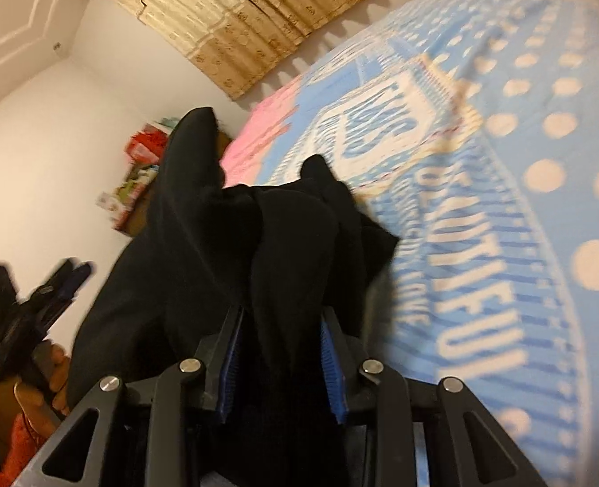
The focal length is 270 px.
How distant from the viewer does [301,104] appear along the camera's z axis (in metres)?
0.582

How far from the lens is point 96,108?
1.755 metres

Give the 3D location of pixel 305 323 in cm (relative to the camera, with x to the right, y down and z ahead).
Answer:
(0.2, 3.0, 10.1)

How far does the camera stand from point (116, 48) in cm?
153.4

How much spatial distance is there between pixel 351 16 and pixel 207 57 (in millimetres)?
1082

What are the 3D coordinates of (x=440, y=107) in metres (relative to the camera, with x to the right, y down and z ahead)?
(0.135, -0.127, 0.209)

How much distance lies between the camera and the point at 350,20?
4.323ft

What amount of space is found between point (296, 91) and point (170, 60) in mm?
1707

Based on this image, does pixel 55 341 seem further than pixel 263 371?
Yes

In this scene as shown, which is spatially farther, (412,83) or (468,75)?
(412,83)

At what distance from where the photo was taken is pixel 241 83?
1.767 meters

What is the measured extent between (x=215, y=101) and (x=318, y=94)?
5.919 ft

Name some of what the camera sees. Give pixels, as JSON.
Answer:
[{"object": "orange-red sleeve", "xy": [7, 461]}]

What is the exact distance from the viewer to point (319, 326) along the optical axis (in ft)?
0.333

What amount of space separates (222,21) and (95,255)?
6.336 ft

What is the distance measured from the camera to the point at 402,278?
173 mm

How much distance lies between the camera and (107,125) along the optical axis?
183.6 centimetres

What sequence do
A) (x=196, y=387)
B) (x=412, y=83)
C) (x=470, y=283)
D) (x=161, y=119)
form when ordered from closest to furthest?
(x=196, y=387), (x=470, y=283), (x=412, y=83), (x=161, y=119)
